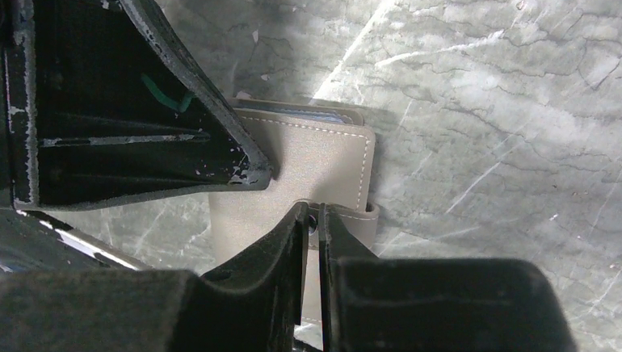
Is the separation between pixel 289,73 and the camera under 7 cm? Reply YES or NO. NO
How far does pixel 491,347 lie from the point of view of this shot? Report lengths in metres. 0.029 m
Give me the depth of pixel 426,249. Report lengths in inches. 6.5 in
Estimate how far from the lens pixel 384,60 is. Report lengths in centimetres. 13.7 cm
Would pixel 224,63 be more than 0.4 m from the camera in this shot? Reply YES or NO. NO
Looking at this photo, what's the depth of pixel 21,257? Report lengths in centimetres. 27.9 cm
